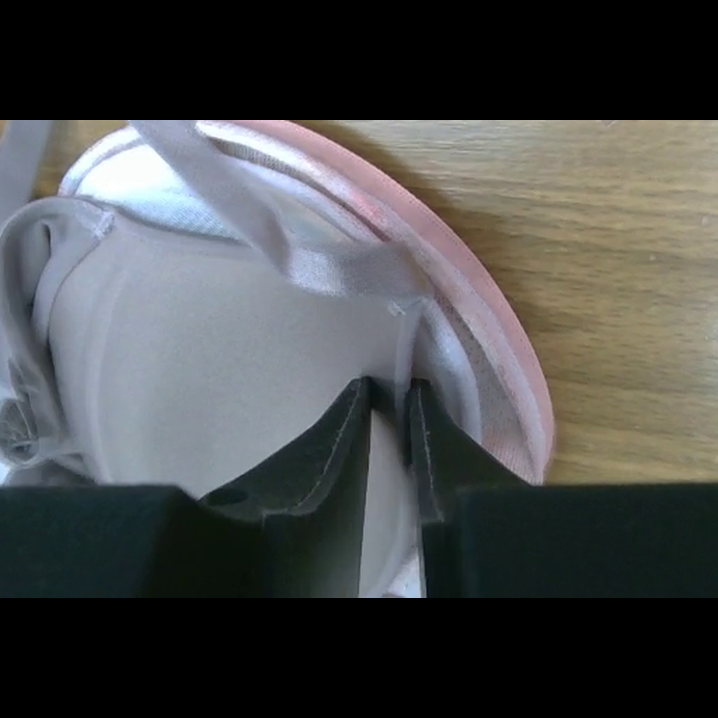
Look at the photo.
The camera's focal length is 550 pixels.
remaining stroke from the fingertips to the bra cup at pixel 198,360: 0.4 in
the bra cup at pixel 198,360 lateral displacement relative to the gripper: left 2.1 in
